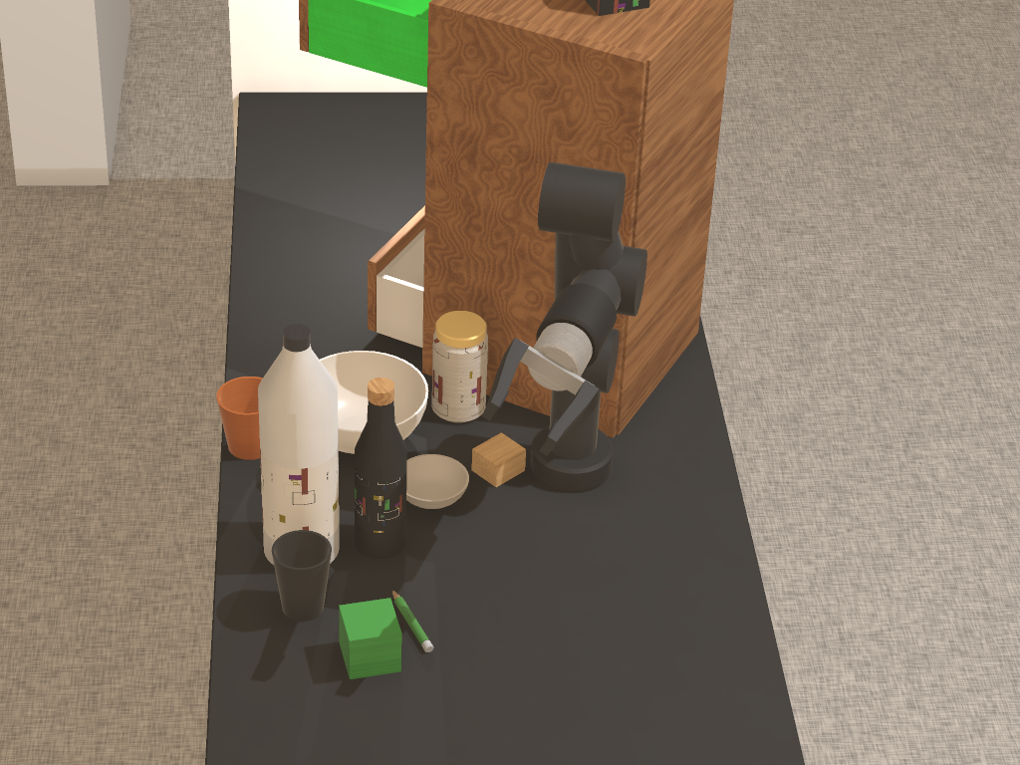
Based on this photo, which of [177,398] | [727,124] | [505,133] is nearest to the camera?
[505,133]

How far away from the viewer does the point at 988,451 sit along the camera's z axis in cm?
394.2

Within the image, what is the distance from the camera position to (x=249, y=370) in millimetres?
2935

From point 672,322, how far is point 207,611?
1.023 meters

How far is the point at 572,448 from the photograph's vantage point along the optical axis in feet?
9.014

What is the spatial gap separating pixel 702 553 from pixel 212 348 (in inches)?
64.02

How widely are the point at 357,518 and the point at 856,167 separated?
2298mm

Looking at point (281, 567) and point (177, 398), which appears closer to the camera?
point (281, 567)

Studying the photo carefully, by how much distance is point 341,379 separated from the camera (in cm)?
286.7

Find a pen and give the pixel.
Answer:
[412, 623]

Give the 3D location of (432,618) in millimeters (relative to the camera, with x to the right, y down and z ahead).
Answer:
(-87, 266, 2578)

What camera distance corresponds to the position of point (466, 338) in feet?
9.133

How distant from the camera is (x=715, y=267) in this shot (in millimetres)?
4363

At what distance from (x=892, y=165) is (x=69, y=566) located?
1.971 m

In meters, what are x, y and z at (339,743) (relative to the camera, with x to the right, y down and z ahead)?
(-0.181, 0.383, 2.418)

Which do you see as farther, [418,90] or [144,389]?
[144,389]

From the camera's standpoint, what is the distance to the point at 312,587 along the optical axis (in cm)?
253.0

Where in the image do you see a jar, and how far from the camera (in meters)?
(459,367), 2.803 meters

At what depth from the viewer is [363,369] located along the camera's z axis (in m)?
2.871
